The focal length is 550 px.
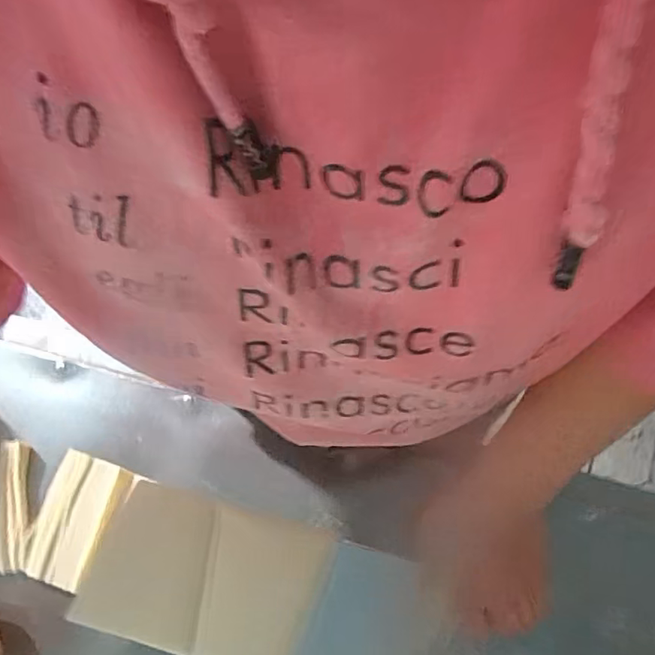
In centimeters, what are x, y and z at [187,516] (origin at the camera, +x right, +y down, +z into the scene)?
(-10.3, 14.0, 38.5)

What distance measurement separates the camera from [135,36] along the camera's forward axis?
157 mm

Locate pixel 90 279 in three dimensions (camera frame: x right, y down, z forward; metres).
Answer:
(-0.099, -0.017, 0.237)

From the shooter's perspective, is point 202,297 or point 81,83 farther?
point 202,297

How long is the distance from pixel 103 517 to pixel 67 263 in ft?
0.973

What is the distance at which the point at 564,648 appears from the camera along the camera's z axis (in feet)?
1.397

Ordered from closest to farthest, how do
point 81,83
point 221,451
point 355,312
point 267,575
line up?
point 81,83
point 355,312
point 267,575
point 221,451

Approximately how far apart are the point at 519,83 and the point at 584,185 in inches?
1.28

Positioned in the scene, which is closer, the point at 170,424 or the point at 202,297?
the point at 202,297

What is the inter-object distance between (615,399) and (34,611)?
48.4 centimetres

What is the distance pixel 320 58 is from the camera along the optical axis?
161mm

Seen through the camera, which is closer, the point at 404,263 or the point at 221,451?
the point at 404,263

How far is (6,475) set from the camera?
0.469 metres

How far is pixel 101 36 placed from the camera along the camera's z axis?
0.529ft

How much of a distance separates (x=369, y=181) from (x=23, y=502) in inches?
17.30

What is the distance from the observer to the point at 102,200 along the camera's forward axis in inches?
8.05

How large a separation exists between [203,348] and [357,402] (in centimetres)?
8.6

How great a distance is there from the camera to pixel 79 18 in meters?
0.161

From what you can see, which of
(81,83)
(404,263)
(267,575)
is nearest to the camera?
(81,83)

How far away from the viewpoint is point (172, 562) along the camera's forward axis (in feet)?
1.215

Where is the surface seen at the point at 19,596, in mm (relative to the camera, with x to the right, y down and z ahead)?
(-267, 233, 440)

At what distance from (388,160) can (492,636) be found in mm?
376

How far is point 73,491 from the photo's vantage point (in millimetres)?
459
